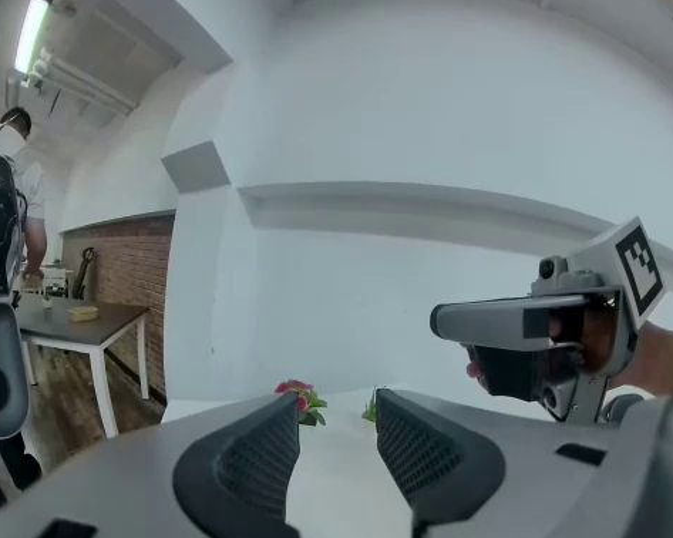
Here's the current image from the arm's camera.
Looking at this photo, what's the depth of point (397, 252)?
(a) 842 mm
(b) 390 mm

(a) 842 mm

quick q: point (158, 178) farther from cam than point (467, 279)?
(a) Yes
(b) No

(a) Yes

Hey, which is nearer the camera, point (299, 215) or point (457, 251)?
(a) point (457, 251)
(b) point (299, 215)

(a) point (457, 251)

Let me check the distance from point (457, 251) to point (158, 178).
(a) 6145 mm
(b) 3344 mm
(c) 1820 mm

(c) 1820 mm

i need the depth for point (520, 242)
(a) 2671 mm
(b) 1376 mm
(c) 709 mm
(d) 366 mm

(c) 709 mm

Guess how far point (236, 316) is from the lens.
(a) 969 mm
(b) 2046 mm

(a) 969 mm

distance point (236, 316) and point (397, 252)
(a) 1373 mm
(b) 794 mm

(b) 794 mm

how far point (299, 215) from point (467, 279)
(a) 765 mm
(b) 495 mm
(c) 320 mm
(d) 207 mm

(a) 765 mm

